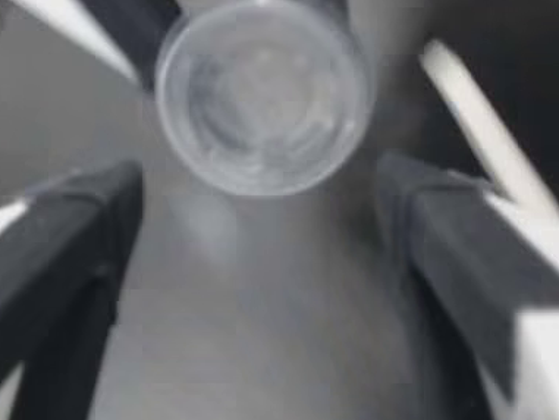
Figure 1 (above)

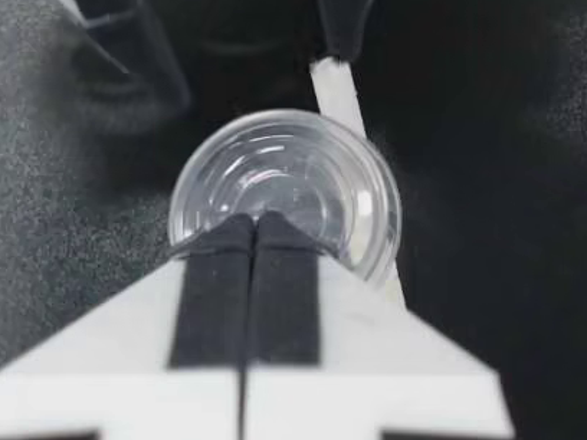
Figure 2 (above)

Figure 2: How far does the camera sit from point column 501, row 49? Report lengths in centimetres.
21.4 cm
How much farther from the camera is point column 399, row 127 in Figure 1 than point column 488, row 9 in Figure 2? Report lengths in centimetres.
10.1 cm
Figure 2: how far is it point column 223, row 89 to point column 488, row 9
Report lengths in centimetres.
6.5 cm
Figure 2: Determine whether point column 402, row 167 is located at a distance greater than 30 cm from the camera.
no
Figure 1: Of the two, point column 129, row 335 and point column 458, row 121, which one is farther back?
point column 129, row 335
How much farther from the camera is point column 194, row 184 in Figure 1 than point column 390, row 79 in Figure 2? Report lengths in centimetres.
15.1 cm
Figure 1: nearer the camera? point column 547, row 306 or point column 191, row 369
point column 547, row 306
